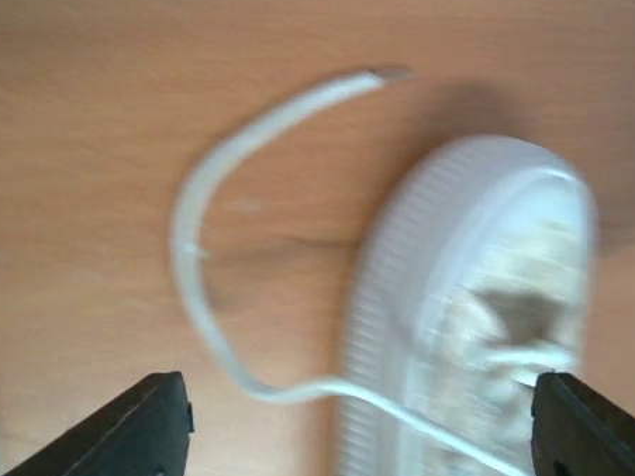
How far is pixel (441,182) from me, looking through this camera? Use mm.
213
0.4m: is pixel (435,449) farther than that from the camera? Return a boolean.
False
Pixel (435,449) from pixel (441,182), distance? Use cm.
10.0
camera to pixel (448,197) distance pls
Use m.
0.207
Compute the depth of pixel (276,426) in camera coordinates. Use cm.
22.7
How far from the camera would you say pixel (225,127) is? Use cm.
20.1
